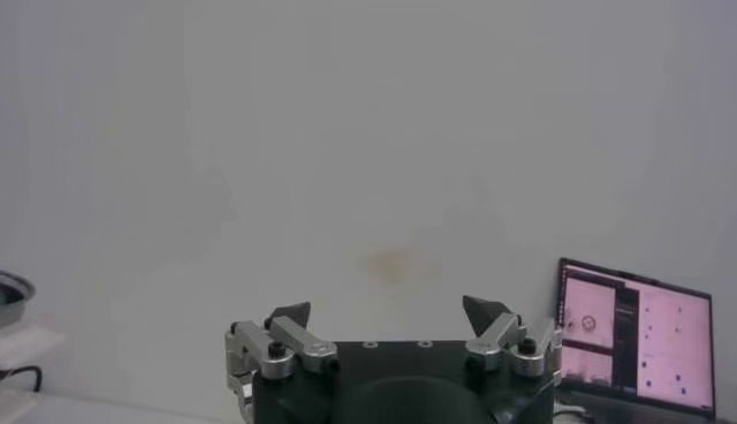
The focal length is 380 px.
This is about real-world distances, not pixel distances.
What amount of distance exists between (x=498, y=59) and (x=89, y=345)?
2.907ft

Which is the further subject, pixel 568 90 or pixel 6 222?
pixel 568 90

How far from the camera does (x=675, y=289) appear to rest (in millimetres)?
792

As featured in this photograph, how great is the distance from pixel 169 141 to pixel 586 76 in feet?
2.681

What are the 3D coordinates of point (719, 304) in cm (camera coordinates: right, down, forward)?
(75.6, 18.6, 81.7)

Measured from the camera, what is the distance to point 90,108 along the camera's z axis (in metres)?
0.641

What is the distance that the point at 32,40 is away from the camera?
63.3 centimetres

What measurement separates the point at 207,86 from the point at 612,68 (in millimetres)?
805

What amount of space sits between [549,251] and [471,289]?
0.183 meters

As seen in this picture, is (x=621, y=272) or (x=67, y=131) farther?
(x=621, y=272)

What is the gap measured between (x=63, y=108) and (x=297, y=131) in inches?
15.52

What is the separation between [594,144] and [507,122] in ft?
0.661

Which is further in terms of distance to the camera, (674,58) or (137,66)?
(674,58)

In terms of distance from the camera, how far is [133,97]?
25.34 inches

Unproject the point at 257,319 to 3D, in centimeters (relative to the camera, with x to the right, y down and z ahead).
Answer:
(-19.6, 17.3, 65.2)

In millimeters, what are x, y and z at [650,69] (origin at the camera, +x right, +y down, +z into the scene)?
(597, -319, 804)

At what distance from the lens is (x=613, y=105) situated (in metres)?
0.788

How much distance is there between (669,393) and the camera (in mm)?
733

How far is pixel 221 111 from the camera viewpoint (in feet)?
2.151

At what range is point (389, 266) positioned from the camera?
69.5cm

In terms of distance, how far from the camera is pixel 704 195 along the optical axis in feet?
2.700
